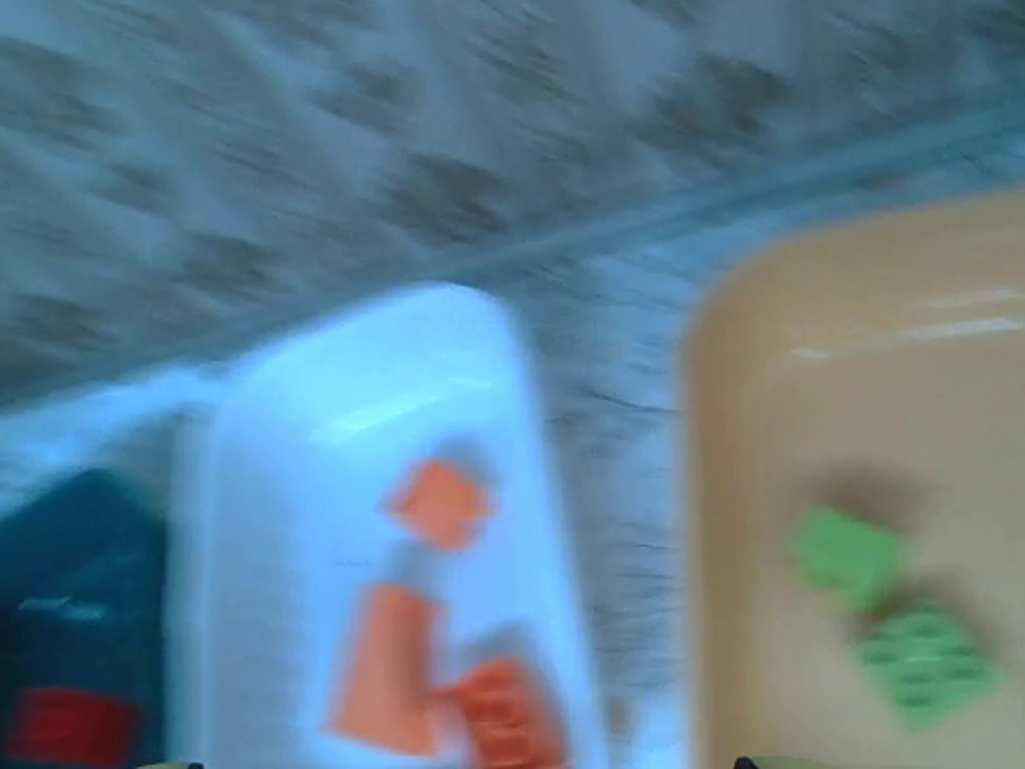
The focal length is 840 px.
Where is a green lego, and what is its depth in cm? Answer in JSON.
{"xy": [919, 654], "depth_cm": 26.6}
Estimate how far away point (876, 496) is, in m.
0.308
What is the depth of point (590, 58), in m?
0.359
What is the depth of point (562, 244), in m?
0.432
